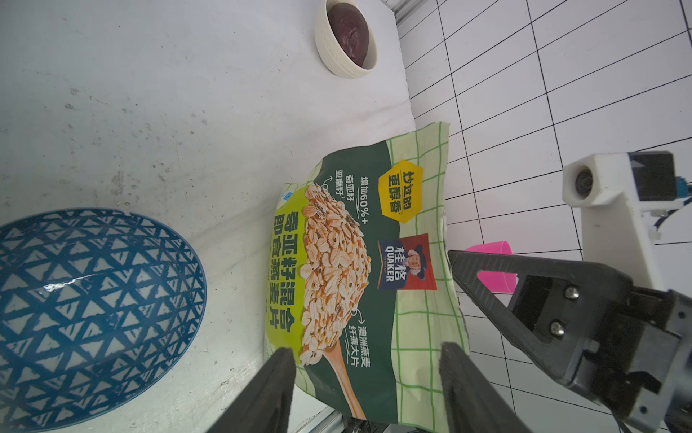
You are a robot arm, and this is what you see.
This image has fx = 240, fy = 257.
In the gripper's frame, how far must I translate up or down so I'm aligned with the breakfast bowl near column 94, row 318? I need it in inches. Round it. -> down 2
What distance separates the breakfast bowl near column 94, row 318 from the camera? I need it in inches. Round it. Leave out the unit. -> 7
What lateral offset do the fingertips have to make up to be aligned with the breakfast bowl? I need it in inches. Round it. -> left 7
